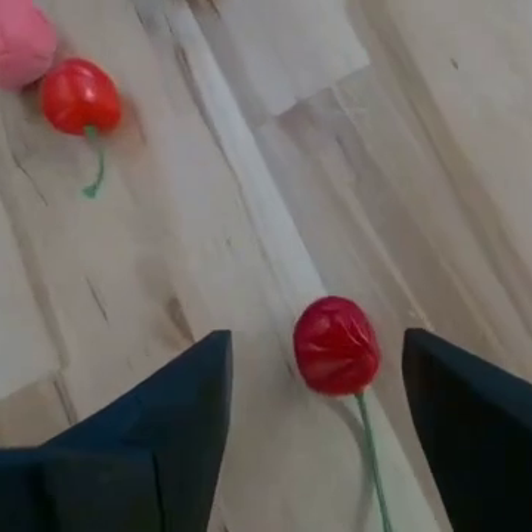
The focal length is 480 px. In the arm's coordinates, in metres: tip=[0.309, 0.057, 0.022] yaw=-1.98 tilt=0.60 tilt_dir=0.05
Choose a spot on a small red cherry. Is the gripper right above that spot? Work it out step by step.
Small red cherry: at (336, 343)
Spot straight below the gripper: (335, 351)
Error right in the image: about 0.000 m
Error up in the image: about 0.002 m
Image right, in the arm's axes = (cos(yaw), sin(yaw)) = (cos(-1.98), sin(-1.98)) = (-0.398, -0.917)
Image up, in the arm's axes = (-sin(yaw), cos(yaw)) = (0.917, -0.398)
Move = error right * image right + error up * image up = 0.000 * (-0.398, -0.917) + 0.002 * (0.917, -0.398) = (0.002, -0.001) m
Goal = tip + move = (0.309, 0.057) + (0.002, -0.001) = (0.311, 0.056) m
Distance to move = sqrt(0.002^2 + (-0.001)^2) = 0.002 m
Lined up (within 0.02 m)? 0.002 < 0.02, so yes
